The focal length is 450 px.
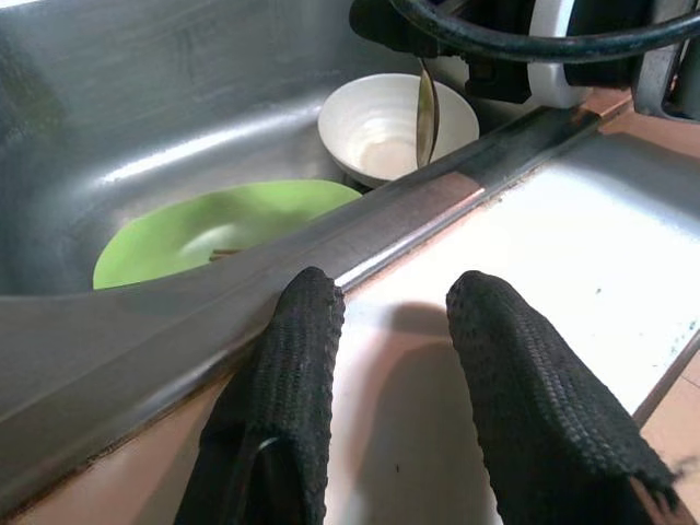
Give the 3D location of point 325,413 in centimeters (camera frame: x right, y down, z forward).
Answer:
(-0.5, 2.4, 7.3)

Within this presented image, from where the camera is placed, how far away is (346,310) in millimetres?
120

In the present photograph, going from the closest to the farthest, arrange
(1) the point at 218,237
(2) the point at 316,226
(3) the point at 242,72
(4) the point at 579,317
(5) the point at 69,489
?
(5) the point at 69,489, (4) the point at 579,317, (2) the point at 316,226, (1) the point at 218,237, (3) the point at 242,72

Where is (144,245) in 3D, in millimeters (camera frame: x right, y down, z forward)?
(-167, -19, 353)

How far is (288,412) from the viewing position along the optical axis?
6.2 cm

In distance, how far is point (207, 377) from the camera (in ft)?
0.324

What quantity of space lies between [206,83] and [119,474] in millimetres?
429

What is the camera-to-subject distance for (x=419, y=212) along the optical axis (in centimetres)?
14.1

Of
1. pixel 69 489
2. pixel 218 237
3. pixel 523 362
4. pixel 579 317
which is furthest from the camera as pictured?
pixel 218 237

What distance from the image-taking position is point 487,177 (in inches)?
5.99

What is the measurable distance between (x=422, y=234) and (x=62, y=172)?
0.364 metres

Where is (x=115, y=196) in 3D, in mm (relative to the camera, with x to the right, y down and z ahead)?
(-215, -66, 397)

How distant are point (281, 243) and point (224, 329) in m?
0.038

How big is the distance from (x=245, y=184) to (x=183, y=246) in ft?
0.361

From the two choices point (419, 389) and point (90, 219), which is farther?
point (90, 219)

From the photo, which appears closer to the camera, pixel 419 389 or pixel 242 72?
pixel 419 389

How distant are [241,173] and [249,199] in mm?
66

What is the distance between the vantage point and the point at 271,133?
48.7 centimetres

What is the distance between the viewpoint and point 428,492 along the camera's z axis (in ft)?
0.284

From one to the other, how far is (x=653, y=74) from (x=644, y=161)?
0.040 metres

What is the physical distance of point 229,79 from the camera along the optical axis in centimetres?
45.2

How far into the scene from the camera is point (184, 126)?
1.453 feet

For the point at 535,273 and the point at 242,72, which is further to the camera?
the point at 242,72
